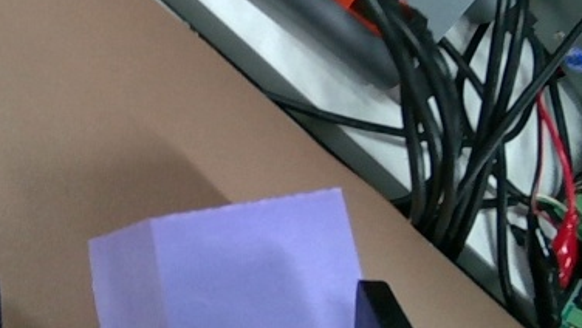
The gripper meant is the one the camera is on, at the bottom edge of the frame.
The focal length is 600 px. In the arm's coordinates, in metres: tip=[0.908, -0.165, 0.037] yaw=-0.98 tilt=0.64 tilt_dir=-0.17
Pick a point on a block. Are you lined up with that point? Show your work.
Block: at (242, 314)
Spot straight below the gripper: (177, 313)
Offset right in the picture ≈ 0.008 m
Offset up in the picture ≈ -0.001 m
Picture right, in the arm's axes = (cos(yaw), sin(yaw)) = (cos(-0.98), sin(-0.98)) = (0.557, -0.830)
Picture up, in the arm's axes = (-sin(yaw), cos(yaw)) = (0.830, 0.557)
Move = offset right × picture right + offset up × picture up = 0.008 × (0.557, -0.830) + (-0.001) × (0.830, 0.557) = (0.004, -0.007) m
Goal = tip + move = (0.908, -0.165) + (0.004, -0.007) = (0.912, -0.172) m
Distance to move = √(0.004² + (-0.007)²) = 0.008 m
Lined up (within 0.02 m)? 0.008 < 0.02, so yes
